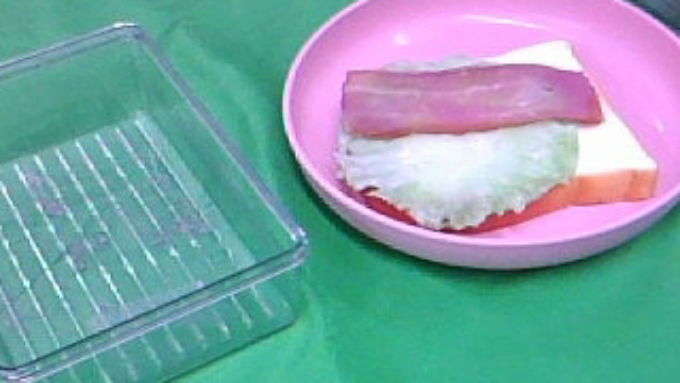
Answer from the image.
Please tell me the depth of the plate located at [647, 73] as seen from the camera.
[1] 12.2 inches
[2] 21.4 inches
[2] 21.4 inches
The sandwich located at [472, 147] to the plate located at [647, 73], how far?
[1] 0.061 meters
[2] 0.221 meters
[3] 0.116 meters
[3] 0.116 meters
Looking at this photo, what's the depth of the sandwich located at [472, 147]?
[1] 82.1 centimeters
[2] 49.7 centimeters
[2] 49.7 centimeters
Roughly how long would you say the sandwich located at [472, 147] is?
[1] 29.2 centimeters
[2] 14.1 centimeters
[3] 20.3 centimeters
[2] 14.1 centimeters
